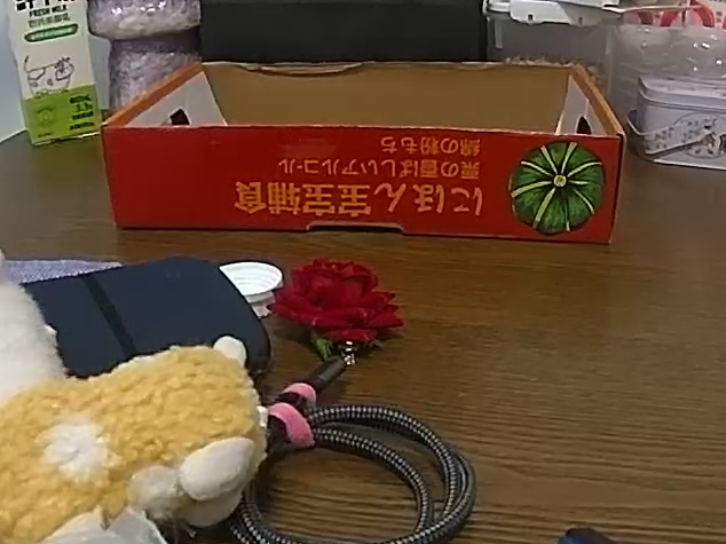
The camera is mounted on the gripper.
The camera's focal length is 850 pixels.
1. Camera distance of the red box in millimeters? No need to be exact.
~487 millimetres
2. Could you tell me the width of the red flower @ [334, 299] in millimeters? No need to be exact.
~53 millimetres
